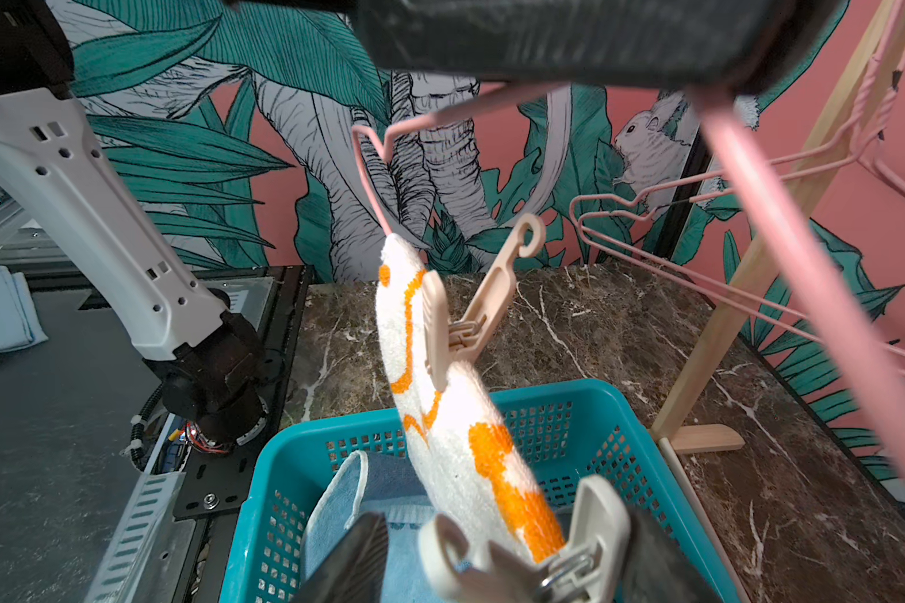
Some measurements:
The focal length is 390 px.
the end clothespin at (489, 303) z distance from camera	155mm
jaw tip to the pale clothespin at (554, 595) distance	18mm
EE vertical move in image to aim at the end clothespin at (489, 303)	up
axial distance tip to the basket at (573, 425)	269mm
the basket at (573, 425) lateral offset from jaws	82mm right
sideways offset of the end clothespin at (489, 303) from fingertips	5mm left
